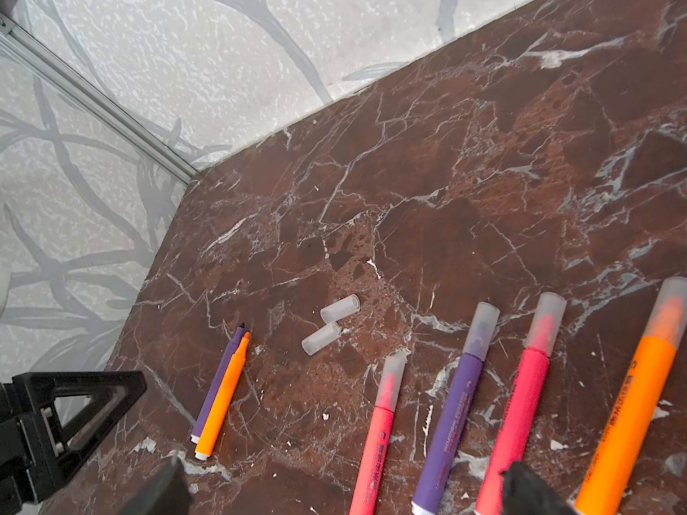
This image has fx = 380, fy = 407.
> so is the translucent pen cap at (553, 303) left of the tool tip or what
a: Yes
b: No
b
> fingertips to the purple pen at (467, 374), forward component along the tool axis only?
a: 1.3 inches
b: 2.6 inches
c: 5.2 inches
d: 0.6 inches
c
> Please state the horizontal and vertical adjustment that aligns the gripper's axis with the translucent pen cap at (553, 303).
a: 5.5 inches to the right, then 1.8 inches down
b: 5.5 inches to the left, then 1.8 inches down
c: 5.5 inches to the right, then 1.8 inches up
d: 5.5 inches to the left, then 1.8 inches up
a
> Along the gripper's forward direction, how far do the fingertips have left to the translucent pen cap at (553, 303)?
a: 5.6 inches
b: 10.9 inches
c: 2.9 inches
a
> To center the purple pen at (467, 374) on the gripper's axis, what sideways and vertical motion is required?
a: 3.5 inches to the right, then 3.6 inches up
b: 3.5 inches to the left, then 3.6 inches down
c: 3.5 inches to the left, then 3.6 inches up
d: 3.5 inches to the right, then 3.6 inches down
d
